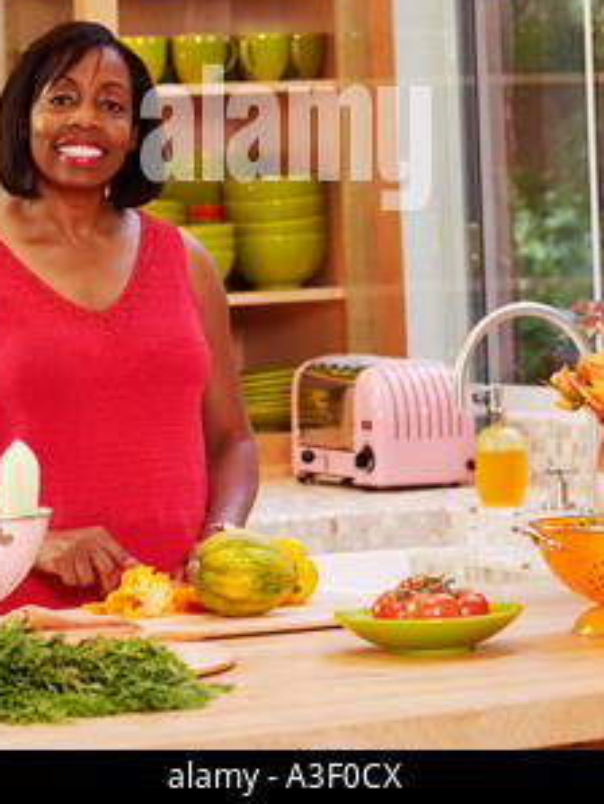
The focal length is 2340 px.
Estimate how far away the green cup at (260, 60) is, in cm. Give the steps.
Opposite edges: (237, 57), (289, 57)
Actual span ≈ 10.9 cm
Apparent span = 289 − 237 = 52 px
Depth = focal length × actual span ÷ apparent span = 2340 × 10.9 ÷ 52 = 490.5 cm
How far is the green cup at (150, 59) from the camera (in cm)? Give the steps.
Opposite edges: (125, 35), (160, 83)
Actual span ≈ 12.3 cm
Apparent span = √((160 − 125)² + (83 − 35)²) = 59 px
Depth = focal length × actual span ÷ apparent span = 2340 × 12.3 ÷ 59 = 487.8 cm
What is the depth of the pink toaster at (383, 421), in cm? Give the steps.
Opposite edges: (290, 421), (475, 421)
Actual span ≈ 36.4 cm
Apparent span = 475 − 290 = 185 px
Depth = focal length × actual span ÷ apparent span = 2340 × 36.4 ÷ 185 = 460.4 cm
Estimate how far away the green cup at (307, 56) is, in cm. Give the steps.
Opposite edges: (307, 32), (307, 79)
Actual span ≈ 9.9 cm
Apparent span = 79 − 32 = 47 px
Depth = focal length × actual span ÷ apparent span = 2340 × 9.9 ÷ 47 = 492.9 cm
